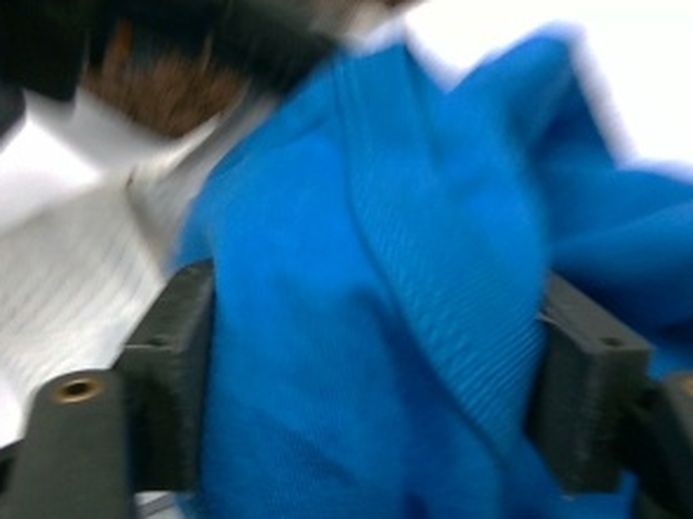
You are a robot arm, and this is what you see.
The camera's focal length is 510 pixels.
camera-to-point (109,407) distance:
6 centimetres.
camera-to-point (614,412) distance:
7 centimetres.
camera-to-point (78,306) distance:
18 centimetres.
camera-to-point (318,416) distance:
8 centimetres.
